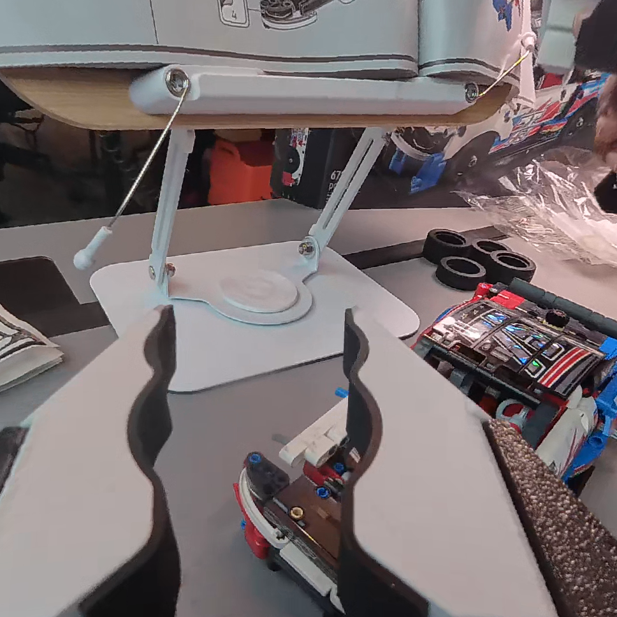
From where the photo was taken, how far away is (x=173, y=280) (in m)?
0.404

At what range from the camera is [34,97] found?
0.724ft

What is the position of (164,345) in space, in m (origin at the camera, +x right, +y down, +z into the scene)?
(-0.034, 0.009, 0.117)

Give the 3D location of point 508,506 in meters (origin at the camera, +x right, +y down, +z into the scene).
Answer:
(0.030, 0.030, 0.077)

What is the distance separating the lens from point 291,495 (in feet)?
0.682

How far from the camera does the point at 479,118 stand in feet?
1.244

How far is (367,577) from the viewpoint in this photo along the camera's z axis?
6.9 centimetres

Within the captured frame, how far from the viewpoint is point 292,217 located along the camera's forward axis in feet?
1.891

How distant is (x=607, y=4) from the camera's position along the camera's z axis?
0.882 feet

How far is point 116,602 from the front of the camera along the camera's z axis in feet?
0.196

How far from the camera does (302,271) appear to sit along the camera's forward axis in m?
0.449

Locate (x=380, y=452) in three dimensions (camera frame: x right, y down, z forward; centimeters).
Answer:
(1.2, 2.5, 8.6)
